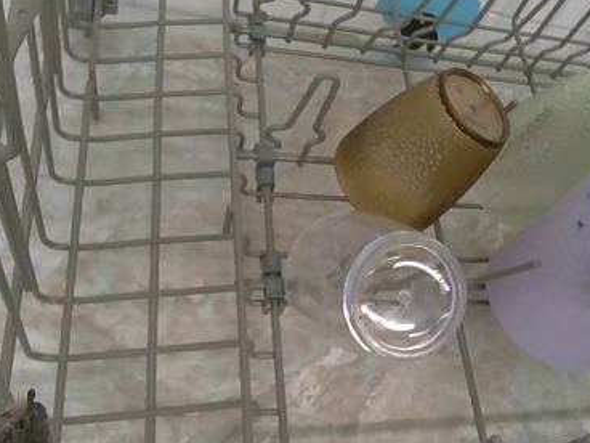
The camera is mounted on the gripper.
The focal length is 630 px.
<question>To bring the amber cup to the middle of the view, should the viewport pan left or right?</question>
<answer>Right</answer>
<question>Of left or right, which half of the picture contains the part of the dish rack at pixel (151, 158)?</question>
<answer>Left</answer>
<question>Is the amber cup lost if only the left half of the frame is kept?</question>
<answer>Yes</answer>
